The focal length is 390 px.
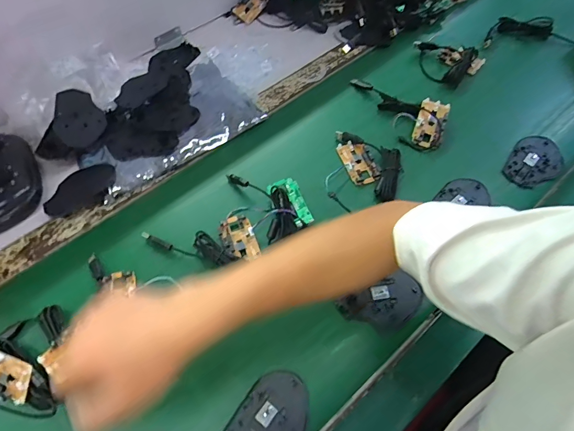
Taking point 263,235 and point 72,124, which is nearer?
point 263,235

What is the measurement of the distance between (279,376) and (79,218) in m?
0.37

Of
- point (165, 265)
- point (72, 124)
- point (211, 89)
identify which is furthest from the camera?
point (211, 89)

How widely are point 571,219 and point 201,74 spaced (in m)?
0.65

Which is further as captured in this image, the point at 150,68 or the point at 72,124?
the point at 150,68

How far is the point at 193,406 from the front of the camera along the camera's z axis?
44.2cm

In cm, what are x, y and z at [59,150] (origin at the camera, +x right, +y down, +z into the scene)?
(-35.0, -10.0, 59.6)

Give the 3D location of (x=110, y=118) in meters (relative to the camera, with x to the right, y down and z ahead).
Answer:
(-0.302, -0.166, 0.661)

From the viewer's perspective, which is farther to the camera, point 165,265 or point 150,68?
point 150,68

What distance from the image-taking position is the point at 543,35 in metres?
0.82

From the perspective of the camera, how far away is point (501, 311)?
0.29 meters

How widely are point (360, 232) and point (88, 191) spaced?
427mm

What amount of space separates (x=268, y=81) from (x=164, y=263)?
1.290 feet

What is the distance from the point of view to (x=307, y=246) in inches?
14.67

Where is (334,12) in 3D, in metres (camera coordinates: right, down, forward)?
(0.101, -0.429, 0.823)

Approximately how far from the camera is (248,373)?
1.528 feet

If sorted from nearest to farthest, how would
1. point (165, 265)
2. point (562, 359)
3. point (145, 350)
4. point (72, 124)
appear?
point (562, 359), point (145, 350), point (165, 265), point (72, 124)

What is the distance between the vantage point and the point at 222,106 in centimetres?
68.1

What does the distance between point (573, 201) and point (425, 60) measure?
36.8cm

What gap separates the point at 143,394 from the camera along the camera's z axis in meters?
0.31

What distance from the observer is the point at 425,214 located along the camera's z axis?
380 mm

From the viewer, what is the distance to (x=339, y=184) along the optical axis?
597 millimetres

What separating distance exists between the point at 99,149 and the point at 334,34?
0.52m
